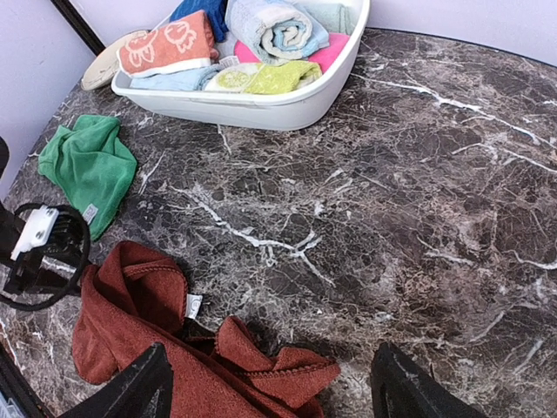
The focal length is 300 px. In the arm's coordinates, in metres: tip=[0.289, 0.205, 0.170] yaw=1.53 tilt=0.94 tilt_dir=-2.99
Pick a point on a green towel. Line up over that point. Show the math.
Green towel: pixel (85, 160)
Where the gripper would land: (317, 354)
Offset right in the picture ≈ -0.334 m
Offset up in the picture ≈ 0.253 m
Picture right, in the arm's axes = (cos(yaw), sin(yaw)) = (cos(1.53), sin(1.53)) = (0.041, 0.999)
Picture up, in the arm's axes = (-sin(yaw), cos(yaw)) = (-0.999, 0.041)
Move = offset right × picture right + offset up × picture up = -0.334 × (0.041, 0.999) + 0.253 × (-0.999, 0.041) = (-0.266, -0.323) m
Target = tip + move = (0.289, 0.205) + (-0.266, -0.323) = (0.023, -0.118) m
Length of the move = √((-0.266)² + (-0.323)²) = 0.418 m
Lined up already (within 0.02 m)? 0.418 ≥ 0.02, so no
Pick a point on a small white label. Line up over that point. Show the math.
Small white label: pixel (229, 61)
Where the gripper would land: (317, 354)
Offset right in the picture ≈ -0.088 m
Offset up in the picture ≈ 0.350 m
Picture right, in the arm's axes = (cos(yaw), sin(yaw)) = (cos(1.53), sin(1.53)) = (0.041, 0.999)
Picture up, in the arm's axes = (-sin(yaw), cos(yaw)) = (-0.999, 0.041)
Move = offset right × picture right + offset up × picture up = -0.088 × (0.041, 0.999) + 0.350 × (-0.999, 0.041) = (-0.353, -0.074) m
Target = tip + move = (0.289, 0.205) + (-0.353, -0.074) = (-0.064, 0.131) m
Length of the move = √((-0.353)² + (-0.074)²) = 0.361 m
Lined up already (within 0.02 m)? 0.361 ≥ 0.02, so no
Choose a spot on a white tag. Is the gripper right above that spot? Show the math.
White tag: pixel (194, 300)
Where the gripper would land: (317, 354)
Offset right in the picture ≈ -0.122 m
Offset up in the picture ≈ 0.051 m
Picture right, in the arm's axes = (cos(yaw), sin(yaw)) = (cos(1.53), sin(1.53)) = (0.041, 0.999)
Picture up, in the arm's axes = (-sin(yaw), cos(yaw)) = (-0.999, 0.041)
Move = offset right × picture right + offset up × picture up = -0.122 × (0.041, 0.999) + 0.051 × (-0.999, 0.041) = (-0.056, -0.120) m
Target = tip + move = (0.289, 0.205) + (-0.056, -0.120) = (0.233, 0.085) m
Length of the move = √((-0.056)² + (-0.120)²) = 0.132 m
Lined up (within 0.02 m)? 0.132 ≥ 0.02, so no
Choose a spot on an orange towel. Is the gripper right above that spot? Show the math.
Orange towel: pixel (180, 45)
Where the gripper would land: (317, 354)
Offset right in the picture ≈ -0.134 m
Offset up in the picture ≈ 0.336 m
Picture right, in the arm's axes = (cos(yaw), sin(yaw)) = (cos(1.53), sin(1.53)) = (0.041, 0.999)
Picture up, in the arm's axes = (-sin(yaw), cos(yaw)) = (-0.999, 0.041)
Move = offset right × picture right + offset up × picture up = -0.134 × (0.041, 0.999) + 0.336 × (-0.999, 0.041) = (-0.341, -0.120) m
Target = tip + move = (0.289, 0.205) + (-0.341, -0.120) = (-0.052, 0.085) m
Length of the move = √((-0.341)² + (-0.120)²) = 0.361 m
Lined up (within 0.02 m)? 0.361 ≥ 0.02, so no
